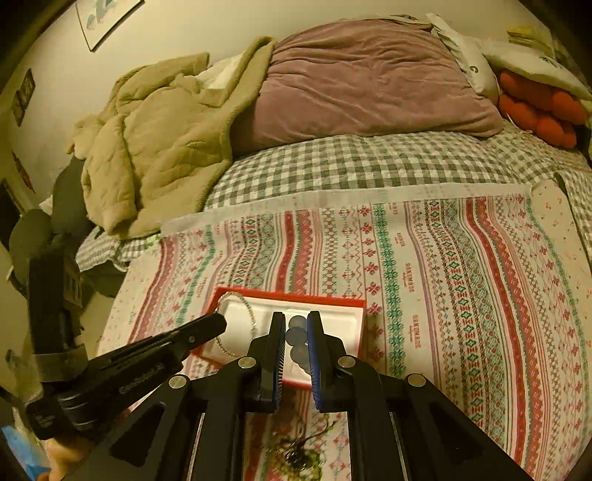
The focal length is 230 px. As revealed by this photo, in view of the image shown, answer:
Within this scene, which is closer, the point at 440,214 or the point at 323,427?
the point at 323,427

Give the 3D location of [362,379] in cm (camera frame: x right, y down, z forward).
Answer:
(2.2, 4.1, 6.8)

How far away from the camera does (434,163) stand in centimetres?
35.0

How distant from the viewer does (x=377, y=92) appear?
1.456 ft

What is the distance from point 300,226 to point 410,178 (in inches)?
8.55

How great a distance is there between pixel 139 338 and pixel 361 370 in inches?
17.14

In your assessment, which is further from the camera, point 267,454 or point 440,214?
point 440,214

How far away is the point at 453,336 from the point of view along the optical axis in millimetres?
208

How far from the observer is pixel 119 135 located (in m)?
0.532

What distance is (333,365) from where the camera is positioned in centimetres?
8.0

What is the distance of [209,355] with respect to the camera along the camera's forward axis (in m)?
0.239

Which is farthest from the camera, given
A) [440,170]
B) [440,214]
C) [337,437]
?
[440,170]

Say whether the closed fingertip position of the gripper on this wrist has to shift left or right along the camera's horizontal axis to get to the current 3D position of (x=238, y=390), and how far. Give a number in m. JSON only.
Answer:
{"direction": "left", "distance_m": 0.020}

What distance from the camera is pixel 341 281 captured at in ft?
0.980

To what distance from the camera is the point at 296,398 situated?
0.223 metres

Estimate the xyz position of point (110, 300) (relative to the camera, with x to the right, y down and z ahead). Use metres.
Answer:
(-1.118, 0.238, 1.016)

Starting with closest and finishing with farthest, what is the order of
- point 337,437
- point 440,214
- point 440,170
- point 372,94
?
point 337,437 < point 440,214 < point 440,170 < point 372,94

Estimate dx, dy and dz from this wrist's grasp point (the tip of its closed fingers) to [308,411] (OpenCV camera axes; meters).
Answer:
(0.011, 0.128, 0.080)

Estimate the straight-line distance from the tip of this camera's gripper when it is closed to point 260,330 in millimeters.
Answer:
134

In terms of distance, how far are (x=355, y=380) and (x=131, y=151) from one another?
0.861 metres

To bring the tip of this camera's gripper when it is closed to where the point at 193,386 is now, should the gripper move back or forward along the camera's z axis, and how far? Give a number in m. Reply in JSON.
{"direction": "back", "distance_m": 0.064}

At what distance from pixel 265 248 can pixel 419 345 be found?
0.927 feet

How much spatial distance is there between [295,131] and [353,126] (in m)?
0.150

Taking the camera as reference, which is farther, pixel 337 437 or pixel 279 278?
pixel 279 278

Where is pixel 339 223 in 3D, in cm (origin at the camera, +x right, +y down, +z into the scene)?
(6.8, -5.9, 35.7)

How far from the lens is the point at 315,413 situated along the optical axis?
0.206 m

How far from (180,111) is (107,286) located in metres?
0.875
